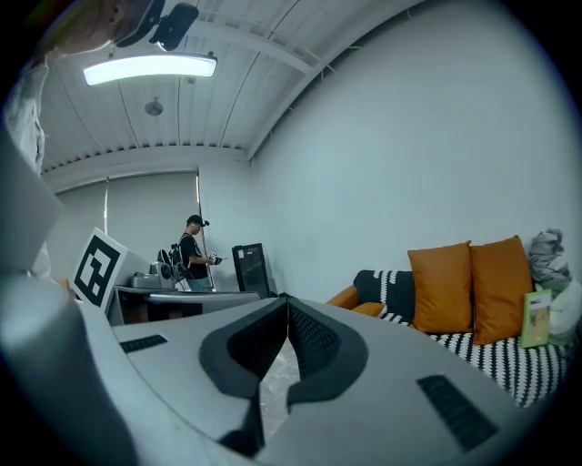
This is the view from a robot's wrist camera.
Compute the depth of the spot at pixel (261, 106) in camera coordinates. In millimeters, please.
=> 1578 millimeters
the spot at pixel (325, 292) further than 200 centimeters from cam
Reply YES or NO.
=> NO
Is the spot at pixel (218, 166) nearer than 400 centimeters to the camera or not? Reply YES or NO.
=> YES
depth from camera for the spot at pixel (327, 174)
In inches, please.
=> 51.8 inches
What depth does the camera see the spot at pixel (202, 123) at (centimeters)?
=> 156.8 centimeters
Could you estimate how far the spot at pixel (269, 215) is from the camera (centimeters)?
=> 238.8 centimeters
